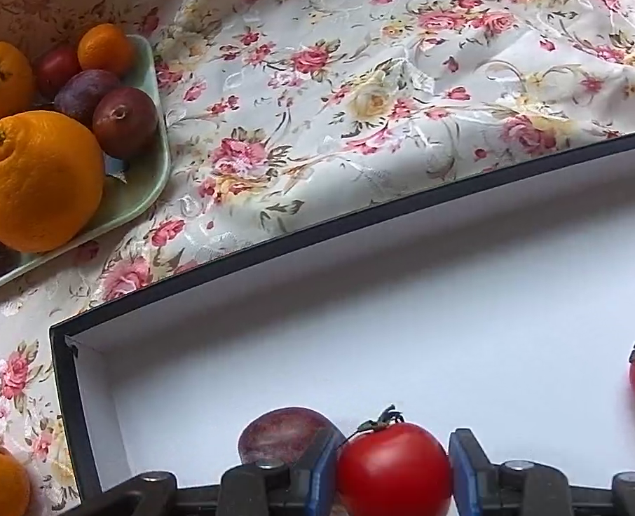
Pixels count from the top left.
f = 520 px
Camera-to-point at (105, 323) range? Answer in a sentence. The estimated depth of the point at (105, 323) from the camera is 19.8 centimetres.
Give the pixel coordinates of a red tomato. (395, 486)
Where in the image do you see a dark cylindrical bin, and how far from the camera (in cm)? This image doesn't seem to have a dark cylindrical bin in it.
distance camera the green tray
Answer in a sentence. The green tray has a depth from the camera of 25.9 centimetres.
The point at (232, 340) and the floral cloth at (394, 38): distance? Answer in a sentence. The point at (232, 340) and the floral cloth at (394, 38) sit about 19.4 centimetres from each other.
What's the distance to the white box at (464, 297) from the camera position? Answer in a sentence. The white box at (464, 297) is at a depth of 21.2 centimetres.
